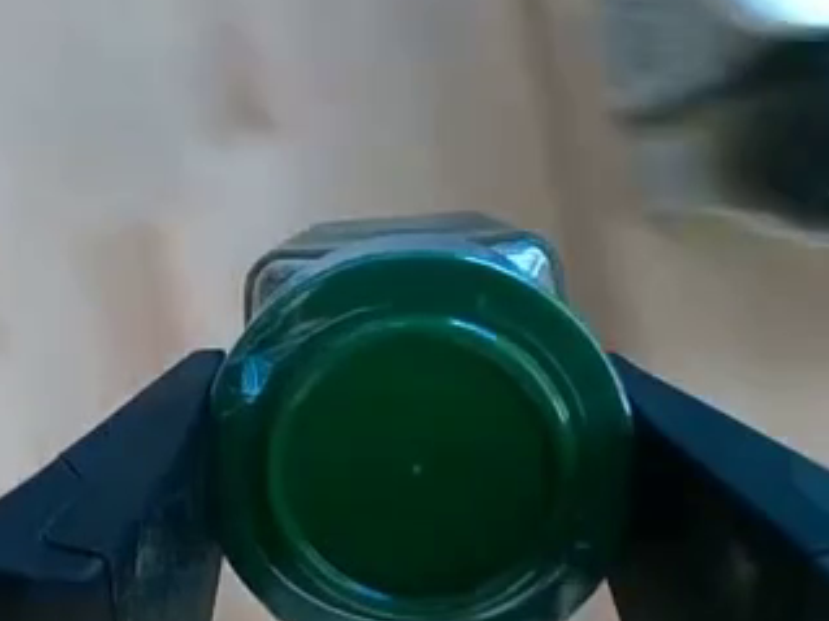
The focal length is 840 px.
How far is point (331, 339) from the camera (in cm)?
8.0
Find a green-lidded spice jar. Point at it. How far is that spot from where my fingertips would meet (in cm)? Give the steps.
Where the fingertips would meet: at (401, 383), depth ~ 10.9 cm
Green-lidded spice jar: at (422, 453), depth ~ 7.9 cm
Forward = object depth - fingertip depth = 7.9 - 10.9 = -3.0 cm
Right of the fingertips ~ -0.1 cm
Down from the fingertips ~ 0.2 cm
Total distance = sqrt(forward**2 + right**2 + down**2) = sqrt((-3.0)**2 + (-0.1)**2 + 0.2**2) = 3.0 cm
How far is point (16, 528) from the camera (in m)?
0.06
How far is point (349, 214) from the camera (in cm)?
33.1
